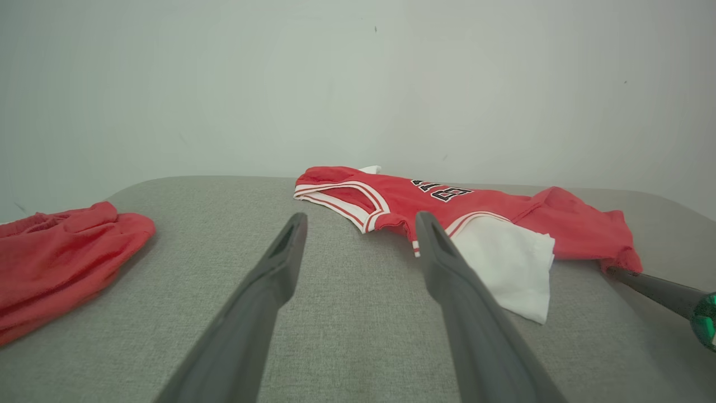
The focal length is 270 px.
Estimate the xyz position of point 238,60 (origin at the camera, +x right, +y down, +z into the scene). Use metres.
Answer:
(-0.234, -0.299, 0.515)

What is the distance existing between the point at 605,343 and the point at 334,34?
0.589 metres

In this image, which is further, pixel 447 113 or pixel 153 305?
pixel 447 113

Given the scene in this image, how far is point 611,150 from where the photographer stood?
63.6 cm

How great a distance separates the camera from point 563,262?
11.66 inches

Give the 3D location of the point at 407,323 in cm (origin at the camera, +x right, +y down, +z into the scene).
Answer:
(4.1, 9.2, 22.4)

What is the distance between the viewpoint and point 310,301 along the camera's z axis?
0.777 ft

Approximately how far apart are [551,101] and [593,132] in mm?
146

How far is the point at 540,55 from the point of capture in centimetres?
53.2

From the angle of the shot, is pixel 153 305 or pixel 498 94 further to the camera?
pixel 498 94

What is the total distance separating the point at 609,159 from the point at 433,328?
2.440 feet

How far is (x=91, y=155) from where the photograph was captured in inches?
23.25

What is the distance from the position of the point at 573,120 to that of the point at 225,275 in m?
0.757

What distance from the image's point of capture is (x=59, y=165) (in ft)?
1.963

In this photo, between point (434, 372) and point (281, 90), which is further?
point (281, 90)

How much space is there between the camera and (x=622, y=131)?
2.012 feet

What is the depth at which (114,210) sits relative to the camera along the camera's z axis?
31.2cm

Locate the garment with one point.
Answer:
(491, 207)
